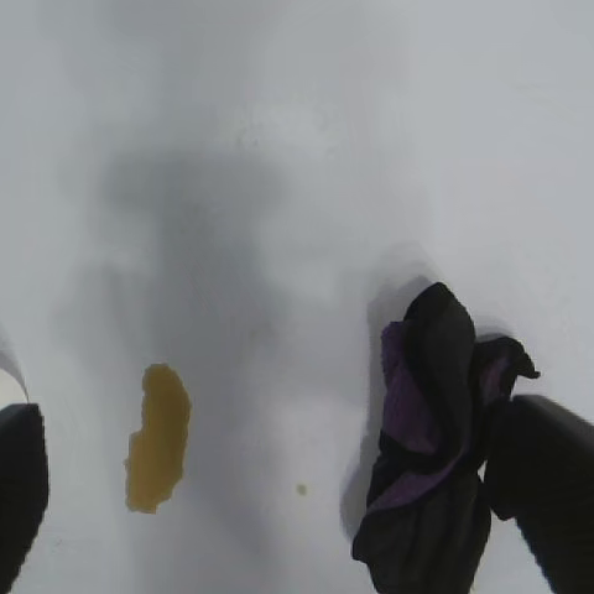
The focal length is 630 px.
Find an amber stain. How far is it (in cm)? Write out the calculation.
Position in the image: (154, 464)
Opposite edges: (148, 513), (167, 366)
Span in pixels = √((167 - 148)² + (513 - 366)²) = 148 px
Actual span ≈ 7.6 cm
Distance from the camera = focal length × actual span / span in pixels = 630 × 7.6 / 148 = 32.4 cm
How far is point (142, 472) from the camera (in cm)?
33.2
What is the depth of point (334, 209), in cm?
30.0
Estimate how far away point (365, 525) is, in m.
0.26
